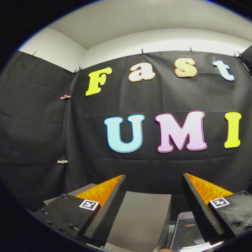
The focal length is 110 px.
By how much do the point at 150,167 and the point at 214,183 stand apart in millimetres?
525

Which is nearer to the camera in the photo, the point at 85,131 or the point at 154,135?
the point at 154,135

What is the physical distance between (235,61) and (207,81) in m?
0.55

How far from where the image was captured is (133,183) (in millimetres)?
788

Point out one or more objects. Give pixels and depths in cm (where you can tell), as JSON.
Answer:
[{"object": "booth wall", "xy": [169, 164], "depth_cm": 69.7}, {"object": "grey panel", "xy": [141, 217]}]

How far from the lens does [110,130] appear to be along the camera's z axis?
0.91 metres

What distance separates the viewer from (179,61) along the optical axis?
0.74 metres

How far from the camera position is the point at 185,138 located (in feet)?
2.21

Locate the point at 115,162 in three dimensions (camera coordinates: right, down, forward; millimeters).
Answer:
(-102, 330, 869)

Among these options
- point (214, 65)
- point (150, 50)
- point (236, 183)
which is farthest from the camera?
point (150, 50)

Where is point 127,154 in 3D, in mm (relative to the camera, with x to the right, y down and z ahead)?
(2, 243, 833)

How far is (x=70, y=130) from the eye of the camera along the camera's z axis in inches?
43.06

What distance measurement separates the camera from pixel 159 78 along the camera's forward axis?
79.5 centimetres

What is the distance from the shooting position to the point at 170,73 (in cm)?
76.2

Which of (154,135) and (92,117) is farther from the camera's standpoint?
(92,117)

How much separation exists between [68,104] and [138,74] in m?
0.84

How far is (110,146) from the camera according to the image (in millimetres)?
898

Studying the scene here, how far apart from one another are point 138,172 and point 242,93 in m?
1.14
